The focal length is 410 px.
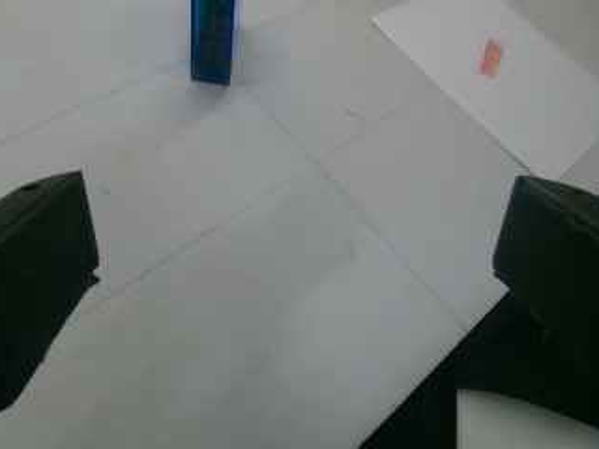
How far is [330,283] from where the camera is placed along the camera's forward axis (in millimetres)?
184

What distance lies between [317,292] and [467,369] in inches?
2.88

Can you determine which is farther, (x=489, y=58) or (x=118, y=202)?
(x=489, y=58)

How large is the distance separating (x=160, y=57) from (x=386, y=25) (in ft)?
0.478

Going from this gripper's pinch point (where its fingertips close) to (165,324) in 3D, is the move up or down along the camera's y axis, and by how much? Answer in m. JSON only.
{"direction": "down", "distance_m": 0.045}

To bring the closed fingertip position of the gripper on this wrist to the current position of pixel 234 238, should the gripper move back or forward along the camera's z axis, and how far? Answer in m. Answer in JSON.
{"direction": "forward", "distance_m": 0.075}

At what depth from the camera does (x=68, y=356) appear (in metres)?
0.147

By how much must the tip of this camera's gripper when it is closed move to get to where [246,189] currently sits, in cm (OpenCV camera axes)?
(-2.2, -1.2, 8.7)

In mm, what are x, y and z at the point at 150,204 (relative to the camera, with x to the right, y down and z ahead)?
(-68, -9, 181)

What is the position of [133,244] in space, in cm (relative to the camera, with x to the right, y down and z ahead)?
(-7.2, 0.9, 17.1)

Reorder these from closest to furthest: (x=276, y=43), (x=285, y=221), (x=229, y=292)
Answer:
(x=229, y=292), (x=285, y=221), (x=276, y=43)

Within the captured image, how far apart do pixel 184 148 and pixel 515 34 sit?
242 mm

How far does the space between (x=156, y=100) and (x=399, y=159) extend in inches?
5.19

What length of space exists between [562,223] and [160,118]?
18.0cm

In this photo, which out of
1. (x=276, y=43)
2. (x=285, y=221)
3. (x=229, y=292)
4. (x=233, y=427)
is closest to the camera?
(x=233, y=427)

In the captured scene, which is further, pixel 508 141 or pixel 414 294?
pixel 508 141

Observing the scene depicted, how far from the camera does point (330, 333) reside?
0.175m

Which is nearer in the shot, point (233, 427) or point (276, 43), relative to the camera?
point (233, 427)

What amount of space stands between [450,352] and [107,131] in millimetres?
190

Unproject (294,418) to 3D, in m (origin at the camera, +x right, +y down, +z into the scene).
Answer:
(-0.002, 0.075, 0.158)

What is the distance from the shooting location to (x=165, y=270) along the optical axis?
0.170 meters

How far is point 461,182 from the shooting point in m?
0.225

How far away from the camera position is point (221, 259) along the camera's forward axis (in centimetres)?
17.7

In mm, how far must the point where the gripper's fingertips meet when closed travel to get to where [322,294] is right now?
83

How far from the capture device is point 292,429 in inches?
6.14

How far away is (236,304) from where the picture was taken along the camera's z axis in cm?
17.1

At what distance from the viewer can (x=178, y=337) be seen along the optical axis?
0.524 ft
